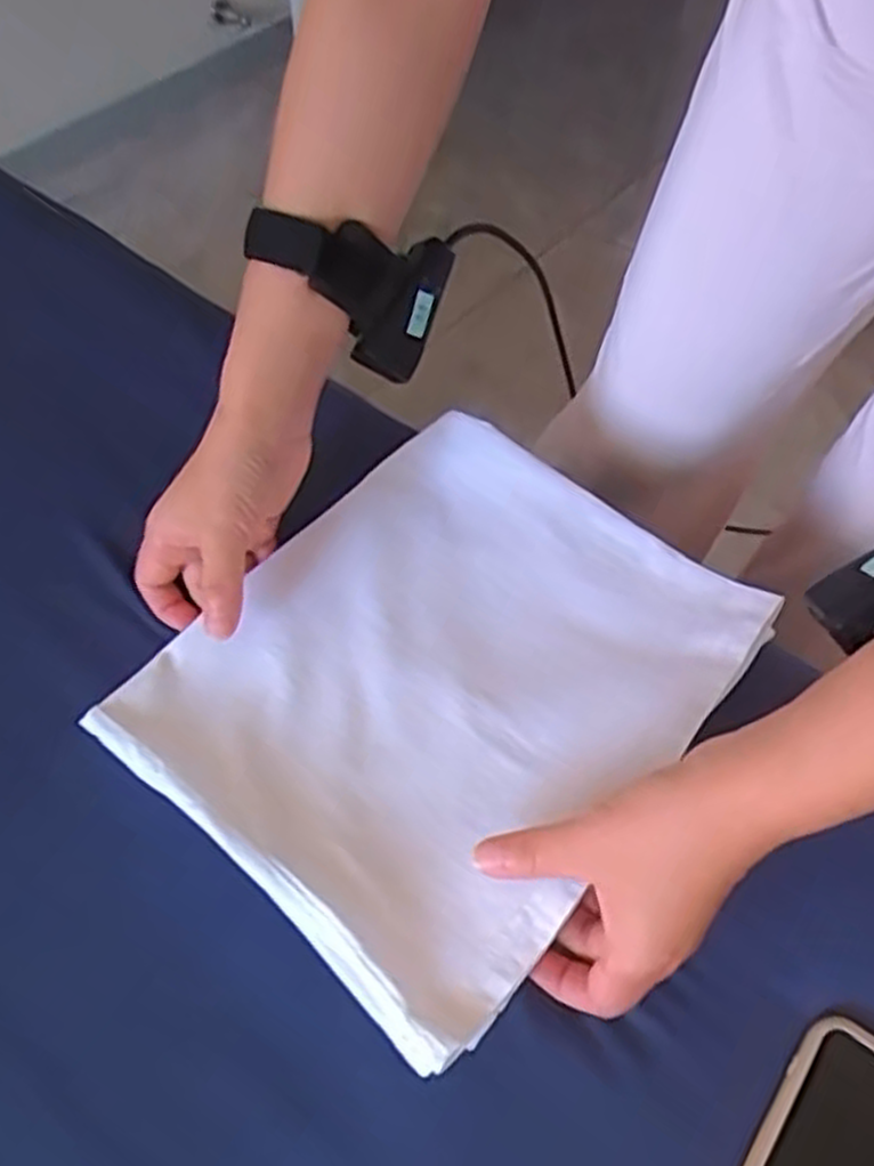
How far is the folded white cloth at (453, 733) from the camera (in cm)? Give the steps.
Edges: (348, 992), (767, 591)
Real size ~ 28.6 cm
Size in pixels = sqrt((767 - 348)**2 + (992 - 591)**2) = 580 px
Focal length ~ 870 px
Distance from the camera = focal length * real size / size in pixels = 870 * 28.6 / 580 = 42.9 cm
